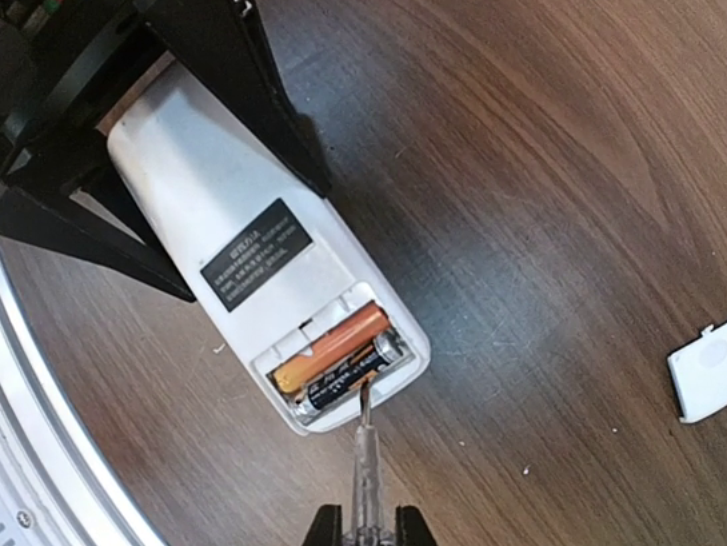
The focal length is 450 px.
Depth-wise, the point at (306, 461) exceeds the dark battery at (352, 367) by 3.5 centimeters.
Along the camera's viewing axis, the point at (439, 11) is 18.5 centimeters out.
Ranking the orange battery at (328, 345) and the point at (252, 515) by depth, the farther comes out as the point at (252, 515).
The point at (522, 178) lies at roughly 17.5 centimeters from the camera.
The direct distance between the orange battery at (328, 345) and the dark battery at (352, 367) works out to 1.0 centimeters.
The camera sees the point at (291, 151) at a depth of 11.9 centimeters.
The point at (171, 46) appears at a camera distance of 9.0 centimeters.
